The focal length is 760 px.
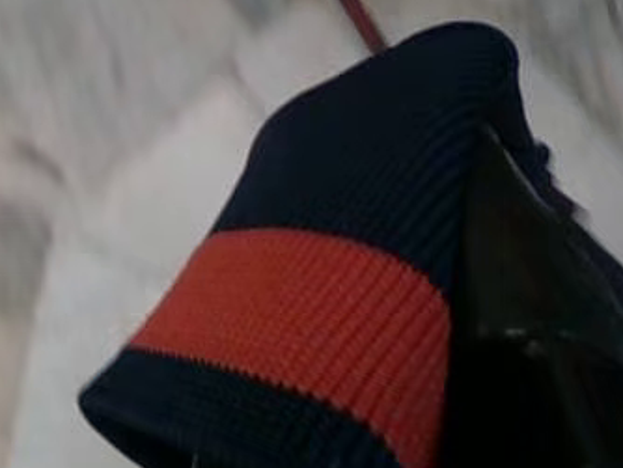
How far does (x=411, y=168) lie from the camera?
0.067 meters

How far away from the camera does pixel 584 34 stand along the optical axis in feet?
2.335

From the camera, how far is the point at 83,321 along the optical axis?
72.3 centimetres

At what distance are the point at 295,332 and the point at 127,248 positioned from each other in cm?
69.3

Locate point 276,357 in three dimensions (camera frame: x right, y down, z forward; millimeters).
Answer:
(-3, 10, 62)

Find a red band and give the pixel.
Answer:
[299,312]

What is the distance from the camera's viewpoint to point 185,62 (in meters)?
0.763

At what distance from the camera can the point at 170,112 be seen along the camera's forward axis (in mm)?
755

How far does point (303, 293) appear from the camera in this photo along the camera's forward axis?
6.2cm

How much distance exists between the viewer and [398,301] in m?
0.063

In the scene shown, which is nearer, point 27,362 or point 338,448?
point 338,448

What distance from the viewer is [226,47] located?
0.759 meters

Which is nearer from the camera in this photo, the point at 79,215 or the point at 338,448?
the point at 338,448

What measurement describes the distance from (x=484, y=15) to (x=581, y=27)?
91 millimetres

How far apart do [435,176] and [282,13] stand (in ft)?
2.377

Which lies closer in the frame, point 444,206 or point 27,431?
point 444,206

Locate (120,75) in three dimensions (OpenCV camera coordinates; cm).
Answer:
(-20.0, -16.5, 77.3)

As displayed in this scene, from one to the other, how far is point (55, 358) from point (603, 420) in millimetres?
704
